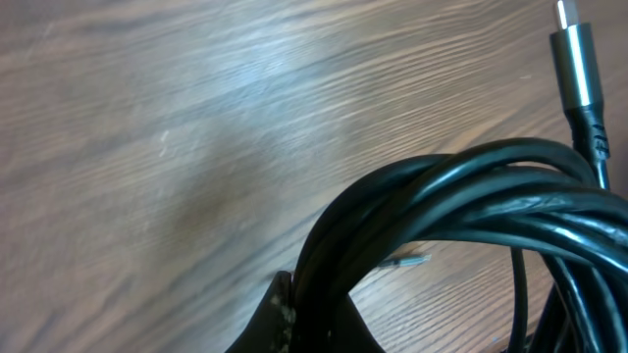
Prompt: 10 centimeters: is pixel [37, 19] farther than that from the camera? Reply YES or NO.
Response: YES

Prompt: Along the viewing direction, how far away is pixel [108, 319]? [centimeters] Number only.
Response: 21.5

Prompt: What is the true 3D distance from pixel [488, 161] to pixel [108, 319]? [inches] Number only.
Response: 9.8

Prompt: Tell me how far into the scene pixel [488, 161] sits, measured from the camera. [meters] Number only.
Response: 0.077

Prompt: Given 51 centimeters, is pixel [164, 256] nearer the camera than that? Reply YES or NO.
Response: YES

